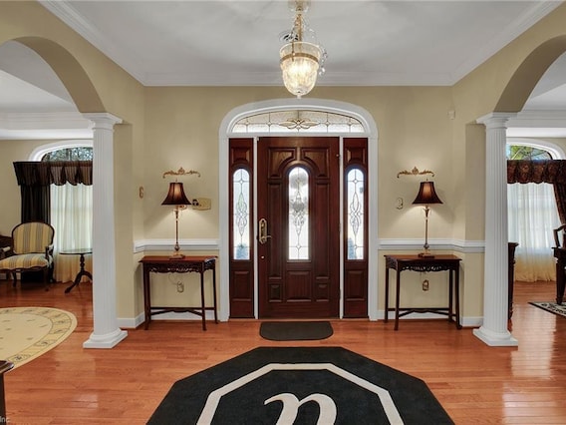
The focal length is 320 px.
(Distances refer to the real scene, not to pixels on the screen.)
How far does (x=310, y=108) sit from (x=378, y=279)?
2425 millimetres

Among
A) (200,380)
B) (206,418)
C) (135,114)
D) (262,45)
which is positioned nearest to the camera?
(206,418)

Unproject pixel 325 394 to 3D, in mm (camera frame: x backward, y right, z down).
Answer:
(-2524, 338, 1437)

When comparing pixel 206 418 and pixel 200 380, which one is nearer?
pixel 206 418

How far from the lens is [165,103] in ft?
13.8

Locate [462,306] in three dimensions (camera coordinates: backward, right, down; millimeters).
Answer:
(-3907, 2241, 1171)

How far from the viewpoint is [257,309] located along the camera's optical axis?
424 centimetres

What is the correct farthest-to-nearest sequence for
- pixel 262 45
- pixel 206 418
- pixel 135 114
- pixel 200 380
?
pixel 135 114 > pixel 262 45 > pixel 200 380 > pixel 206 418

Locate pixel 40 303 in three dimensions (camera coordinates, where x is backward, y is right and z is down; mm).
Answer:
(-5012, -3673, 1384)

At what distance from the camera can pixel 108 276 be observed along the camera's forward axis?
3590 millimetres

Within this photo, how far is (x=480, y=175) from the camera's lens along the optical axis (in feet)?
12.5

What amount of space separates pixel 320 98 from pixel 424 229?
86.2 inches

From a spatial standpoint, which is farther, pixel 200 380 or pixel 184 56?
pixel 184 56

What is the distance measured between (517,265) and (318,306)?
4.54 m

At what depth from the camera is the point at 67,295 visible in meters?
5.46

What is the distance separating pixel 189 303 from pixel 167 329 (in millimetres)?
401

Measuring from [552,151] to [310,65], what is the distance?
6.20 metres

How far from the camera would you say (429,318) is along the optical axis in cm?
411

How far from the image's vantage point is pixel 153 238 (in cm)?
422

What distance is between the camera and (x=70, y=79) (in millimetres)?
3131

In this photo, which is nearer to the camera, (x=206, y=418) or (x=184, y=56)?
(x=206, y=418)

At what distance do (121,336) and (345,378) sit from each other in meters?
2.51

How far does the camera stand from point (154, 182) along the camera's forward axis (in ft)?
13.8
